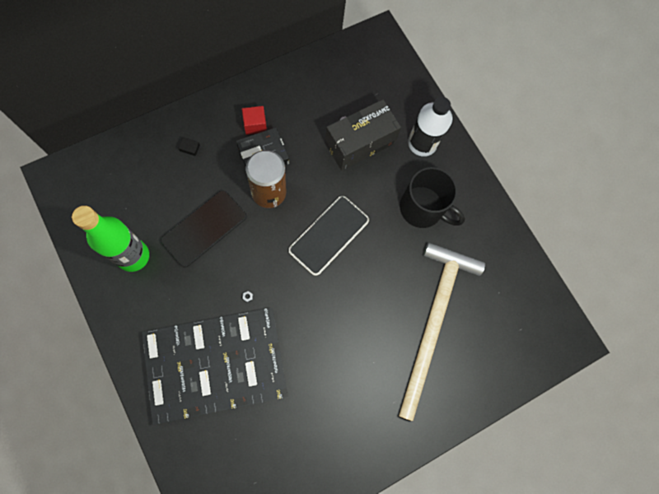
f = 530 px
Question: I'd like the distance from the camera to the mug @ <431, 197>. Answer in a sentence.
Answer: It's about 102.7 centimeters away.

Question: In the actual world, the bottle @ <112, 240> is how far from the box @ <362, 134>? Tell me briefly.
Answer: About 47.1 centimeters apart.

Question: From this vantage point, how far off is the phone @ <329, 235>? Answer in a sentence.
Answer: The depth is 99.0 centimeters.

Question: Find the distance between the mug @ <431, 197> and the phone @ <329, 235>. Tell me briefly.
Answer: Roughly 21.6 centimeters.

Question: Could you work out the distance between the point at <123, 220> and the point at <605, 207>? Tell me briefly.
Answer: Close to 166.6 centimeters.

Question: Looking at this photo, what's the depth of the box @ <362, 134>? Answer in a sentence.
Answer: The depth is 98.0 centimeters.

